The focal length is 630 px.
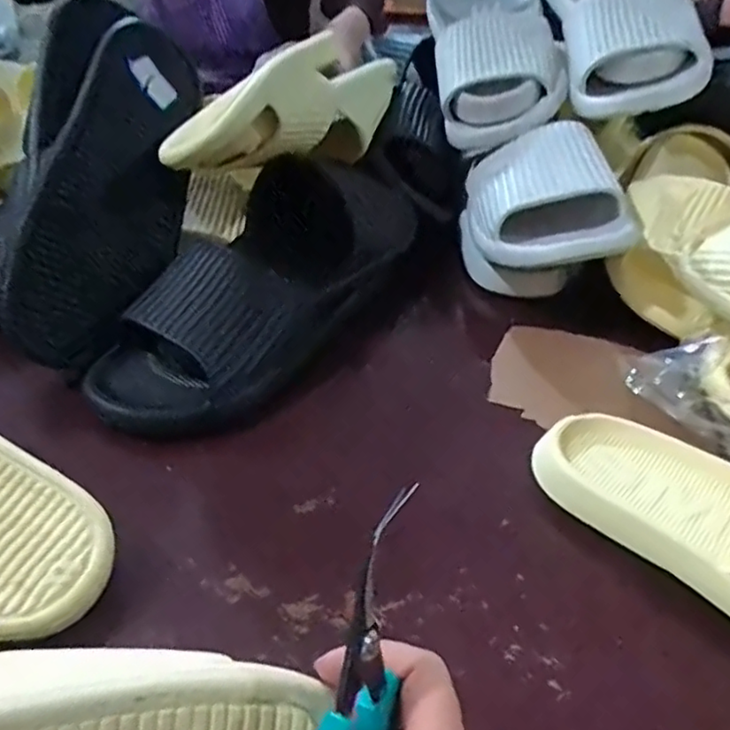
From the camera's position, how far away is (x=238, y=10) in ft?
3.281

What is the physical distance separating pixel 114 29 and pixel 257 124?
0.135m

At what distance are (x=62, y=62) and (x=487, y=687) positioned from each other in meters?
0.451

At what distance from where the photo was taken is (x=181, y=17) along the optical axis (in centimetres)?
89.3

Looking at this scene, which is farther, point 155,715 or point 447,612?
point 447,612

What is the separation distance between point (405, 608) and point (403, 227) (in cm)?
31.0

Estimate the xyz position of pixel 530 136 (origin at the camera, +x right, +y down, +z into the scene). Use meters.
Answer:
(0.132, -0.183, 0.521)

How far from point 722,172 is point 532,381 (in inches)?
12.40

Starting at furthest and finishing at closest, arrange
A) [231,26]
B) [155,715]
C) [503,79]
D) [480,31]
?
[231,26], [480,31], [503,79], [155,715]

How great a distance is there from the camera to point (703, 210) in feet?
1.603

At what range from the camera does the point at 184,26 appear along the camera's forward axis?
2.974ft

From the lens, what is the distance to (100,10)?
0.440 m

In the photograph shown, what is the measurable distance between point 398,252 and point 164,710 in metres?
0.387

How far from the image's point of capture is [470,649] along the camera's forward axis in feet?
0.983

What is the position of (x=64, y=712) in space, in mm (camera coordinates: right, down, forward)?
(-91, 106, 184)

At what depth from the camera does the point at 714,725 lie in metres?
0.278

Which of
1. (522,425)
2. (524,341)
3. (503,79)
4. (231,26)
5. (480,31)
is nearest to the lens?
(522,425)

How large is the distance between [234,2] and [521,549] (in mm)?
963

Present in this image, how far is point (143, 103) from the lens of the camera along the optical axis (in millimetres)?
474

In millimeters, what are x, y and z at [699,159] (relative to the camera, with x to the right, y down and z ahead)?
(304, -187, 597)

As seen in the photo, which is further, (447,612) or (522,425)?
(522,425)

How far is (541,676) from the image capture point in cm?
29.1

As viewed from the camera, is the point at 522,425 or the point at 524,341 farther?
the point at 524,341
